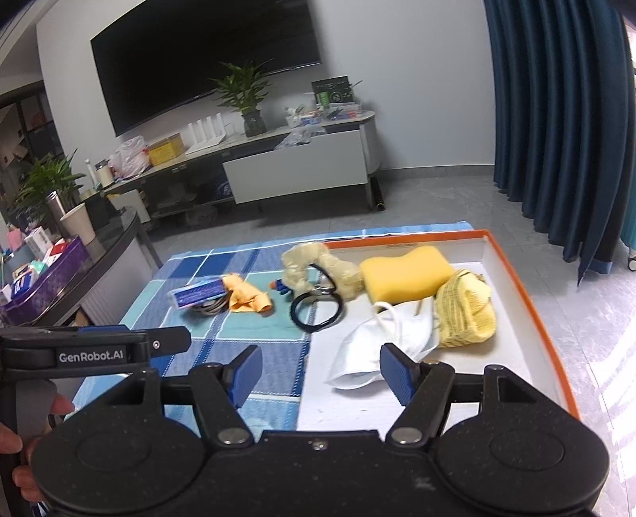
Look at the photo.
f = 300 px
[request] Find out if the yellow sponge located at (405, 274) is farther than 20 inches from the camera
Yes or no?
[reply] no
[request] Find out if the orange cloth located at (247, 298) is farther than 40 inches from the camera
Yes or no?
[reply] no
[request] Find out if the tissue pack located at (198, 294) is farther than 30 inches from the camera
Yes or no?
[reply] no
[request] Find out if the white face mask located at (363, 349) is farther than 7 inches from the camera
Yes or no?
[reply] yes
[request] Find out if the orange-rimmed white tray located at (513, 331) is farther than 20 inches from the camera
Yes or no?
[reply] no
[request] Find out if the blue checked cloth located at (223, 322) is farther than 30 inches from the camera
Yes or no?
[reply] no
[request] Where along the depth axis is the yellow striped cloth located at (465, 310), counting from the camera in inches? Number only.
[reply] 9
